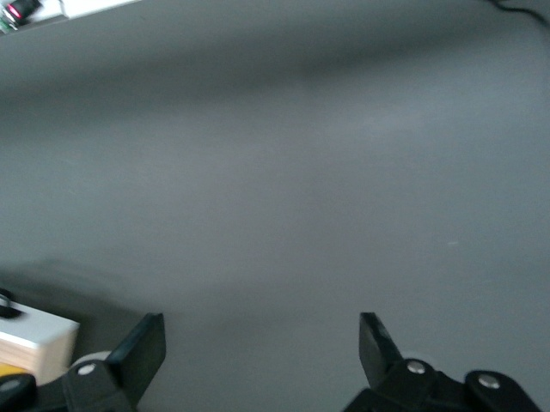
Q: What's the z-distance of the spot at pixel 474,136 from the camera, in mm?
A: Maybe 529 mm.
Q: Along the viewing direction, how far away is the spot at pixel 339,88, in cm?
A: The depth is 54.5 cm.
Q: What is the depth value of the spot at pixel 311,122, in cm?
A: Around 55.5 cm.
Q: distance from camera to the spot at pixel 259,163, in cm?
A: It's roughly 57.2 cm from the lens.
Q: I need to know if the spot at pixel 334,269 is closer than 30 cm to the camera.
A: no
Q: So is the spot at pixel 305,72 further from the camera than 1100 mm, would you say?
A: no
